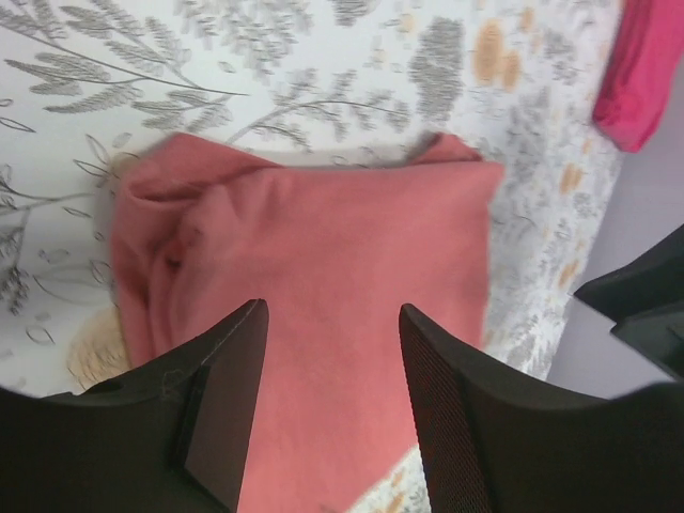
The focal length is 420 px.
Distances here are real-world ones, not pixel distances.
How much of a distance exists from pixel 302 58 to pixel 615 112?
450 mm

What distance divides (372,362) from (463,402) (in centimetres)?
17.2

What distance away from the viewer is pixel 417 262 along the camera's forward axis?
0.842 feet

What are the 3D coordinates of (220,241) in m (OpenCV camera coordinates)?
(-0.044, -0.008, 0.163)

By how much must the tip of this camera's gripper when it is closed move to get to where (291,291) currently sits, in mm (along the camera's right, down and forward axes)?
(-18, -4, 47)

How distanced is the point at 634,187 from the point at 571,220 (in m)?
0.210

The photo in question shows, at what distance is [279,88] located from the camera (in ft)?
0.590

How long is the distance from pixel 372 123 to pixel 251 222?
9.6 cm

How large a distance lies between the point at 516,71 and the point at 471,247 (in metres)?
0.149

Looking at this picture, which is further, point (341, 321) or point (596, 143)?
point (596, 143)

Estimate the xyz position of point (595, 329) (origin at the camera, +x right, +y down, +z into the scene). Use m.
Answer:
(0.441, 0.116, 0.698)

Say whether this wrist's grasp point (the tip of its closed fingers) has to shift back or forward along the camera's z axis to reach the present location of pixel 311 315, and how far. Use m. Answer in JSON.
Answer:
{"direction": "forward", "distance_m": 0.058}

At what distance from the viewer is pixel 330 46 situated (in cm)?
19.2

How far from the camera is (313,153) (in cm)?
20.4

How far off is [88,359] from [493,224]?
33.1cm

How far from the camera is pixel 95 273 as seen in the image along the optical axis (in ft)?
0.489

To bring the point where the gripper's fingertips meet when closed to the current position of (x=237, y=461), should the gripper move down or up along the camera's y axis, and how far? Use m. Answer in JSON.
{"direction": "down", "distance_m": 0.034}

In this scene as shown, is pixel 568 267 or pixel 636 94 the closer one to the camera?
pixel 636 94

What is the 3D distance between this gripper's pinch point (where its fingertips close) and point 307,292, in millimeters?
55

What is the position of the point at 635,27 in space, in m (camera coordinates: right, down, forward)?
(0.326, -0.252, 0.448)

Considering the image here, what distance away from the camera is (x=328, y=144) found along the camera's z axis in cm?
21.0

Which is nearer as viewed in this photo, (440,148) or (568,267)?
(440,148)

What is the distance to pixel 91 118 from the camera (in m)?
0.134

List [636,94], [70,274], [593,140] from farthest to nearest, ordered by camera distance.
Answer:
[593,140], [636,94], [70,274]

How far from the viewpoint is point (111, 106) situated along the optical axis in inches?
5.39

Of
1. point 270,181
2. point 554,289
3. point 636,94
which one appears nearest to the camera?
point 270,181

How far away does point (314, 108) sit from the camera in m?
0.197
